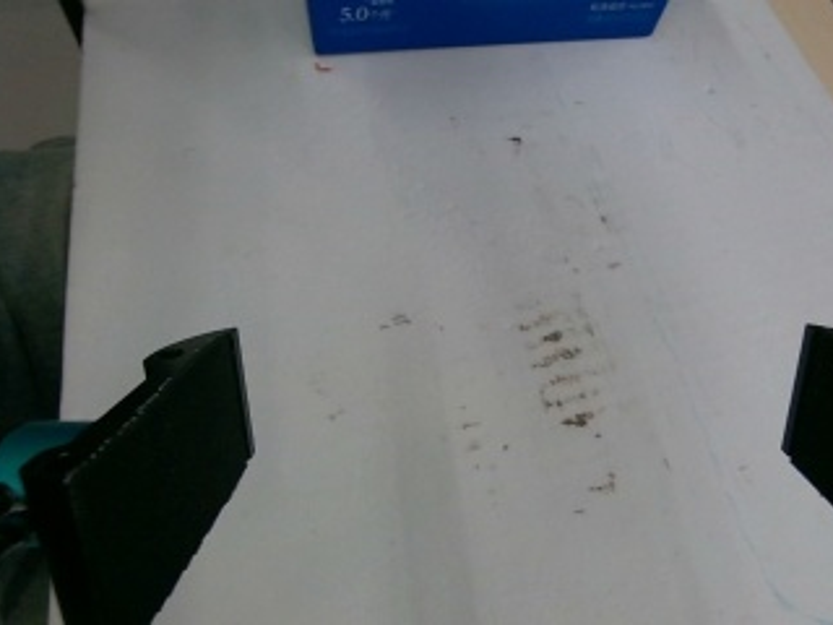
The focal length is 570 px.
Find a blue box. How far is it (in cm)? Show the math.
Pixel: (477, 27)
Edges: (311, 27), (654, 27)
Size in pixels = 654 - 311 = 343 px
Real size ~ 24.3 cm
Depth = focal length * real size / size in pixels = 570 * 24.3 / 343 = 40.4 cm
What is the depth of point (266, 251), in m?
0.31
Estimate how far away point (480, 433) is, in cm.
27.4
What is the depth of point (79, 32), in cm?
37.5
